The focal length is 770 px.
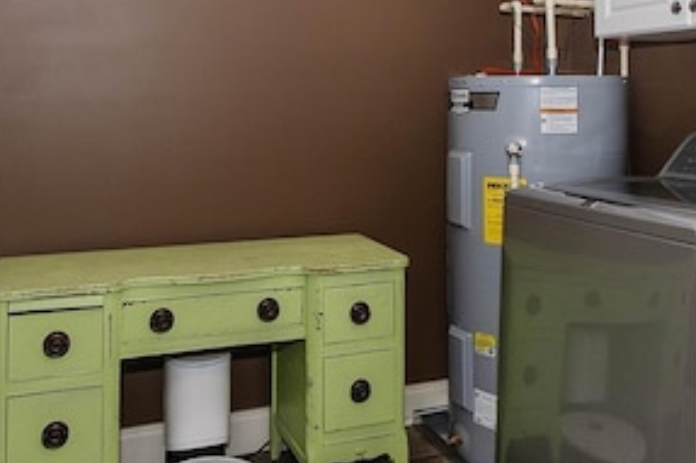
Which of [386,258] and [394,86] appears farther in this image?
[394,86]

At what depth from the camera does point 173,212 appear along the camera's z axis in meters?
2.44

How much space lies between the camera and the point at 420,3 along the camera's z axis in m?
2.60

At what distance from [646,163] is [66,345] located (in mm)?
1835

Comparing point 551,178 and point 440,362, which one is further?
point 440,362

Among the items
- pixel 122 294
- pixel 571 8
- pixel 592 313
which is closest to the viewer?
pixel 592 313

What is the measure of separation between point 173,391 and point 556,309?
119 cm

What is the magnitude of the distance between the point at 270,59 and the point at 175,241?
0.65 meters

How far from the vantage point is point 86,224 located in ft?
7.76

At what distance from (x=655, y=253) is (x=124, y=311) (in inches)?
50.5

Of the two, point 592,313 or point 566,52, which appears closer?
point 592,313

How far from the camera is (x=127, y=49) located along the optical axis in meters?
2.32

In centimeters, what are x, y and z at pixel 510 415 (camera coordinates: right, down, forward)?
(41, 45, 196)

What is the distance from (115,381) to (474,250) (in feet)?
3.48

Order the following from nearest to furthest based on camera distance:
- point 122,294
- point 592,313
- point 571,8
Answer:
1. point 592,313
2. point 122,294
3. point 571,8

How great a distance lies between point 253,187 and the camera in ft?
8.25

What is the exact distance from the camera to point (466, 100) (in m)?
2.33

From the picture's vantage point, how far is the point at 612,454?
5.17 ft

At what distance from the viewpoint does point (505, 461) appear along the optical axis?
1.99 metres

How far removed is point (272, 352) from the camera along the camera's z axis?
2568 mm

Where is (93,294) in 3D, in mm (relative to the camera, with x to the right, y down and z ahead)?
(-617, 145, 1946)

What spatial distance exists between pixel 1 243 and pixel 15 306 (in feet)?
1.63

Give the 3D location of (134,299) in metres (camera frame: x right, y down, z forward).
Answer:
(-0.53, 0.16, 2.01)
